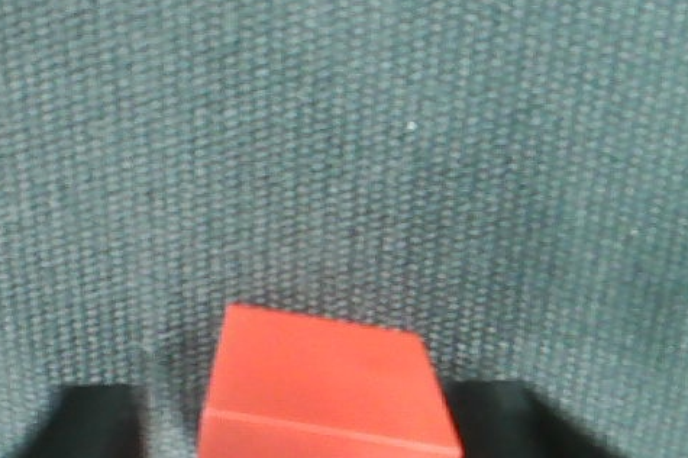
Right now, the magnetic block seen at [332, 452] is 0.029 m from the gripper tips.
